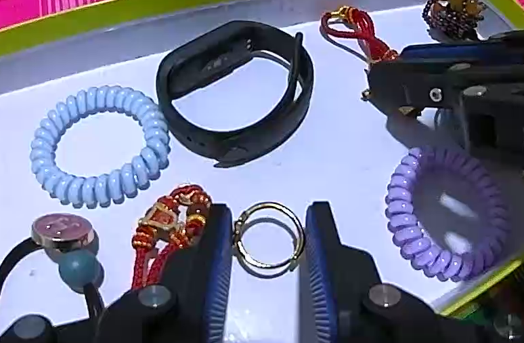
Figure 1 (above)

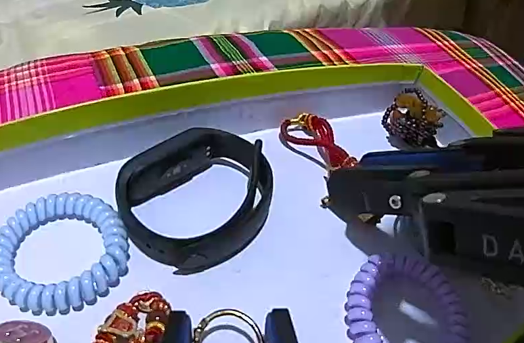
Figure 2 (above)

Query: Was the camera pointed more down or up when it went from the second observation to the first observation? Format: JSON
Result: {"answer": "down"}
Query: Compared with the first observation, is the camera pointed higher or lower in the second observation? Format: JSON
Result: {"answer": "higher"}
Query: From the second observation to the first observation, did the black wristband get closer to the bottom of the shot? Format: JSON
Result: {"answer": "no"}
